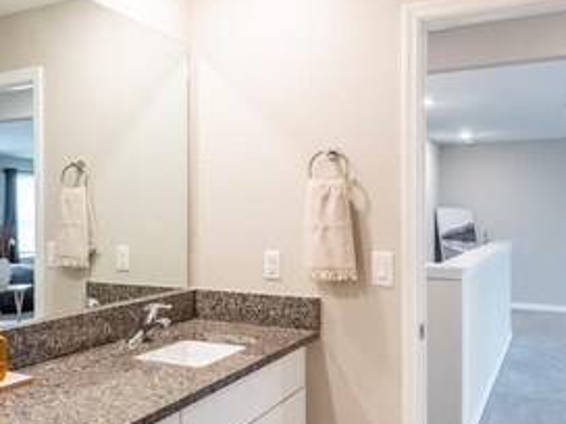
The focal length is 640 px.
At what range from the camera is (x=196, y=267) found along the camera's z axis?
104 inches

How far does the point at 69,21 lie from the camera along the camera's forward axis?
2.02m

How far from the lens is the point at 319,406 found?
2.43 m

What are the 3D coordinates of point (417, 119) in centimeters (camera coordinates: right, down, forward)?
(45, -32, 230)

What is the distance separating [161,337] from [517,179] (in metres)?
8.03

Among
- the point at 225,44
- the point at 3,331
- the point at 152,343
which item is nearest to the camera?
the point at 3,331

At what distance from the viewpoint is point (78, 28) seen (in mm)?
2073

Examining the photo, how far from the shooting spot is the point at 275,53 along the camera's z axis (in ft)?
8.20

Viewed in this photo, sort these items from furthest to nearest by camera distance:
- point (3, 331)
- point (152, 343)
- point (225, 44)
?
1. point (225, 44)
2. point (152, 343)
3. point (3, 331)

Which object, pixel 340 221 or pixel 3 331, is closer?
pixel 3 331

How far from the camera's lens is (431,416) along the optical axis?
3642mm

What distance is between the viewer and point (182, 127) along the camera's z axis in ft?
8.56

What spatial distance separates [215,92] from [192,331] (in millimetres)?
963

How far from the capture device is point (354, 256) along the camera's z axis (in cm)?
233

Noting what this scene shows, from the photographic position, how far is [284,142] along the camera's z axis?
249 centimetres

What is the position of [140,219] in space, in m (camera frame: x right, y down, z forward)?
(-0.56, 0.03, 2.43)

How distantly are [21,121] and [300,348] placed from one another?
1244mm

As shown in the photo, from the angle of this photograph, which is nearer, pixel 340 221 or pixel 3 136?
pixel 3 136

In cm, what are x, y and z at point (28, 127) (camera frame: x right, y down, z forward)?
(-81, -27, 194)

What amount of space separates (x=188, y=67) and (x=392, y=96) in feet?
2.80

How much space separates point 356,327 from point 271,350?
16.9 inches

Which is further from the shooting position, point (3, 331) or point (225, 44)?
point (225, 44)

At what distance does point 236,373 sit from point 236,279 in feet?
2.69
